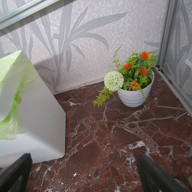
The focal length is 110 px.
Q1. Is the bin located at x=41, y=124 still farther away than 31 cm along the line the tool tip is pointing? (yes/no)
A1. No.

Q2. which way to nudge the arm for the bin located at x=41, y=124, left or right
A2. Left.

